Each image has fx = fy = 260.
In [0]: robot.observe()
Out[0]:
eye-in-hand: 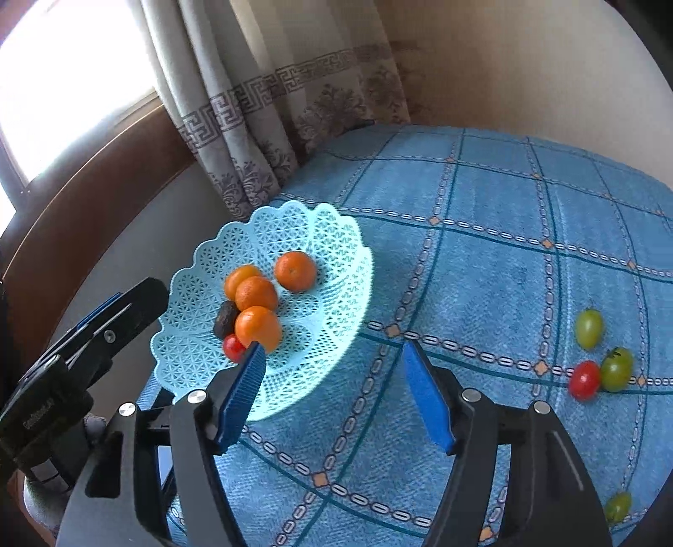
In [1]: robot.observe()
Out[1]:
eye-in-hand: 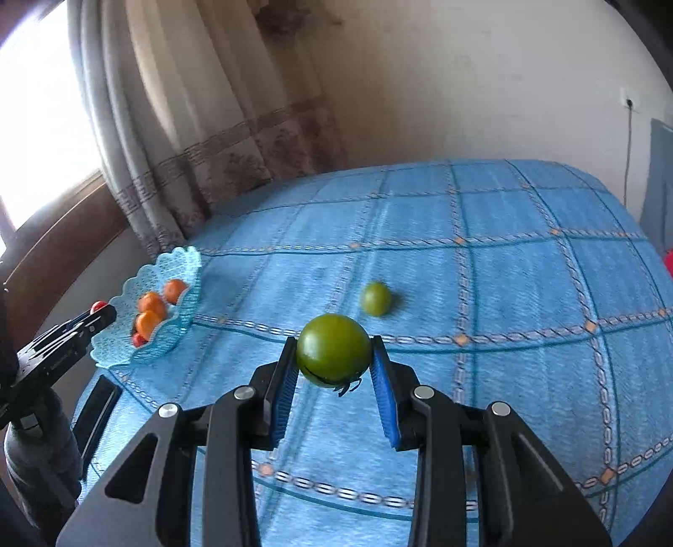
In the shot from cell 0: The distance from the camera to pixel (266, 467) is 156 millimetres.
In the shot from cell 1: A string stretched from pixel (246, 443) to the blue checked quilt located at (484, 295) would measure 221 millimetres.
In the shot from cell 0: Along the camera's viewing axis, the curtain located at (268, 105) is 308 millimetres out.
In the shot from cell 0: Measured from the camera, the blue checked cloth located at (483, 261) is 210 millimetres away.
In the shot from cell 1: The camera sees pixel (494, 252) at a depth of 238 millimetres.
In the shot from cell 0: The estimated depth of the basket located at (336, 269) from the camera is 233 millimetres.
